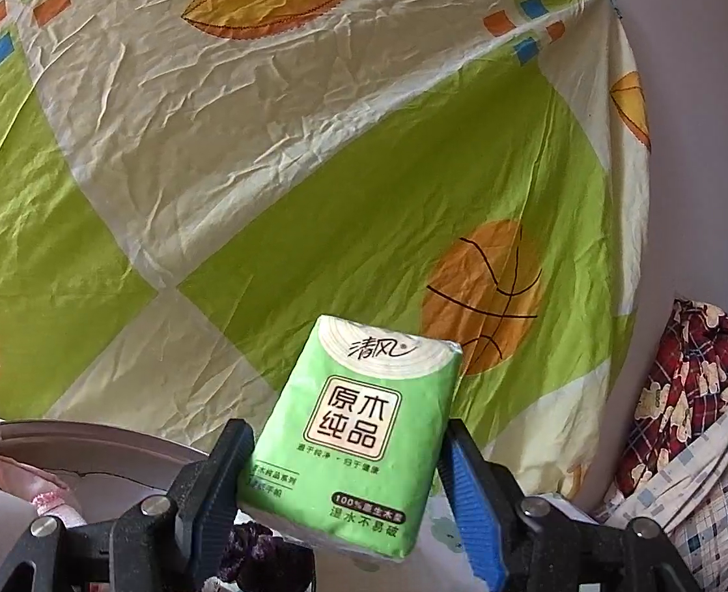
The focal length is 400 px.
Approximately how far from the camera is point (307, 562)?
15.8cm

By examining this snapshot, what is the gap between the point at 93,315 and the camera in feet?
0.96

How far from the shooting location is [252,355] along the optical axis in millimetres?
351

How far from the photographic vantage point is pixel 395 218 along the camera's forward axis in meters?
0.37

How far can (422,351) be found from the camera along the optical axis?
0.387 ft

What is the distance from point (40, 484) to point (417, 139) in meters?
0.41

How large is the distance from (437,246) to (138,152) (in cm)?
28.4

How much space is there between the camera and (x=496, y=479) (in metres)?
0.09

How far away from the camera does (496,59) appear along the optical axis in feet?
1.17

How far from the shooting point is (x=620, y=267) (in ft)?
1.33

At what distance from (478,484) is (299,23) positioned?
377 mm

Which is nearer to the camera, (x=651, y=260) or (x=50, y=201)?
(x=50, y=201)

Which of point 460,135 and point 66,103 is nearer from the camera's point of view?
point 66,103

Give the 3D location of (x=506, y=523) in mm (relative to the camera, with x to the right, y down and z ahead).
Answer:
(30, 45, 68)

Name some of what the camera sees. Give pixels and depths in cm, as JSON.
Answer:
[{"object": "green tissue pack", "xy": [353, 435], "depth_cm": 9.9}]

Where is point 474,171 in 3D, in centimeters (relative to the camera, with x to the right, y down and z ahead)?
(11.1, -12.5, 37.8)

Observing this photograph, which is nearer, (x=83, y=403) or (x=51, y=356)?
(x=51, y=356)

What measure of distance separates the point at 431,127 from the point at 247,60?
17.7 cm
